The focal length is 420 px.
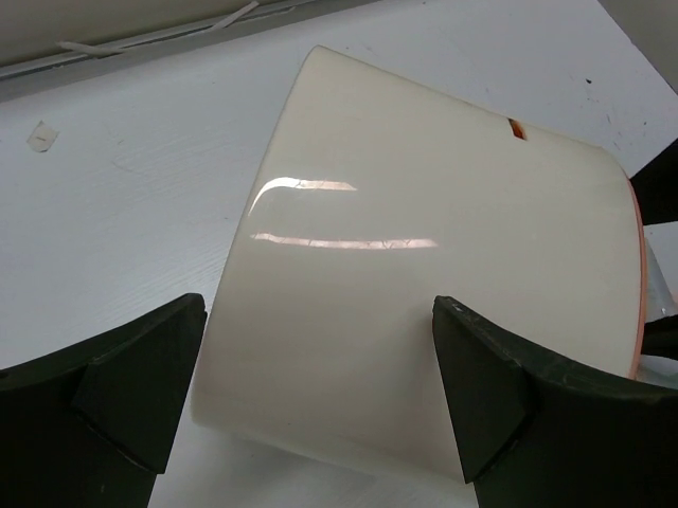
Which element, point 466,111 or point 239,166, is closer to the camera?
point 466,111

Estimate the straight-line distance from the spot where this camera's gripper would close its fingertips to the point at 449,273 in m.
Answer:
0.05

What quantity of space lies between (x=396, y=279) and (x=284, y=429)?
0.225 ft

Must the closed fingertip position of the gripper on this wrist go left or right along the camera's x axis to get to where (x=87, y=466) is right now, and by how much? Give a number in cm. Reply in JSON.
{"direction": "left", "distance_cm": 4.3}

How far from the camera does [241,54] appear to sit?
0.48m

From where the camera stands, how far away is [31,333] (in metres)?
0.34

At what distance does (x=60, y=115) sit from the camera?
1.326ft

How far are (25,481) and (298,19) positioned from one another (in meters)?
0.56

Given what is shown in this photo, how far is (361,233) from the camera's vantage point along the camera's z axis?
0.15 meters

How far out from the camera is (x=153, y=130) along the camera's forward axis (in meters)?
0.42

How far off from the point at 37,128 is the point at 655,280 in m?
0.71

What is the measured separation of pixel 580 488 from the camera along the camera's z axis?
2.54 inches

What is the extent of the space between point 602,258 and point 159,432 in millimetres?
174

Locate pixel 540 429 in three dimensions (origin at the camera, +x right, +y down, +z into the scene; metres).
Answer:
(0.036, 0.030, 0.071)

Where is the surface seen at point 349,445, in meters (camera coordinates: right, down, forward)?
(0.007, 0.070, 0.154)

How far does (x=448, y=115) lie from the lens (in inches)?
7.05

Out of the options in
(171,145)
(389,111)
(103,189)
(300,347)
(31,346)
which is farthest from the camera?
(171,145)

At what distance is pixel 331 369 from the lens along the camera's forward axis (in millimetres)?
145

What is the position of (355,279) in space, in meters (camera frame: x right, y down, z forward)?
(0.008, 0.008, 0.145)

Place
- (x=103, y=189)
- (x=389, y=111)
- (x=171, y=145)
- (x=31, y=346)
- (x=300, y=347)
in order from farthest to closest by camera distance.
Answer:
(x=171, y=145), (x=103, y=189), (x=31, y=346), (x=389, y=111), (x=300, y=347)

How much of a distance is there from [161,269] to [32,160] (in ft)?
0.53

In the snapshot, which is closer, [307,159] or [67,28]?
[307,159]

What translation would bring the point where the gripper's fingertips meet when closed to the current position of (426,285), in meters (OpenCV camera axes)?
(0.040, -0.007, 0.002)

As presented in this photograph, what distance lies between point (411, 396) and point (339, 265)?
0.06m

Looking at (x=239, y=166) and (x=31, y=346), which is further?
(x=239, y=166)

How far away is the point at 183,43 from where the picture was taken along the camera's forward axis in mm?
470

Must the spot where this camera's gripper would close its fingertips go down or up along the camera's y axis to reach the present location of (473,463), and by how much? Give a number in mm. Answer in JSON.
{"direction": "down", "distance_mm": 36}
